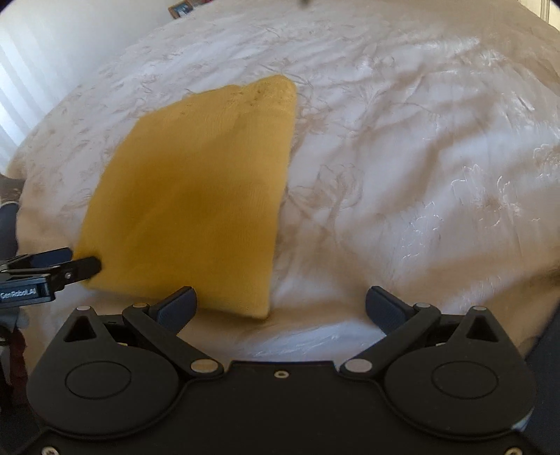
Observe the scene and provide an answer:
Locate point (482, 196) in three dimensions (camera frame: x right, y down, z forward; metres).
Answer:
(0.145, -0.026, 0.147)

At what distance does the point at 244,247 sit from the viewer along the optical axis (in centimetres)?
15.3

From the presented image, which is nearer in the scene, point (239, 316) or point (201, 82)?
point (239, 316)

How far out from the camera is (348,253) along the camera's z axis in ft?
0.52

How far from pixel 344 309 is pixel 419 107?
20.4cm

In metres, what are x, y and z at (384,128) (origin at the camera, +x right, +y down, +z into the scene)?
(0.090, -0.091, 0.205)

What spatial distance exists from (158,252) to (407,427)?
0.17 meters

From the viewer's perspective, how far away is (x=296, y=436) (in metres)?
0.04

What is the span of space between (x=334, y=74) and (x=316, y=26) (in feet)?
0.85

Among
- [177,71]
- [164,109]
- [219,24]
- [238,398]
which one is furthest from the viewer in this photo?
[219,24]

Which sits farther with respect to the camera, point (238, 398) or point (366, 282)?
point (366, 282)

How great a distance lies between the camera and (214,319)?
0.15m

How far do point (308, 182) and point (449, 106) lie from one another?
6.82 inches

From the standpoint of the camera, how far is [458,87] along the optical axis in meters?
0.21

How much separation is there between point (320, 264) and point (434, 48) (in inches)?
15.43

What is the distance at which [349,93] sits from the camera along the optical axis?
0.24 metres

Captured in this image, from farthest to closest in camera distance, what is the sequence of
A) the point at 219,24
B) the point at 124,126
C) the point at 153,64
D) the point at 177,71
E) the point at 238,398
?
the point at 219,24
the point at 153,64
the point at 177,71
the point at 124,126
the point at 238,398

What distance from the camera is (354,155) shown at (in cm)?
19.6

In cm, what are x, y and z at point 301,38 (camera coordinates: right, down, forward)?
(3.4, -34.5, 37.1)

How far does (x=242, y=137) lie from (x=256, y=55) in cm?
27.0

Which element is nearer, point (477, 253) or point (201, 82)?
point (477, 253)

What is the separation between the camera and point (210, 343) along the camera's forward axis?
14.3 cm

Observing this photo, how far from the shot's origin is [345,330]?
0.429ft
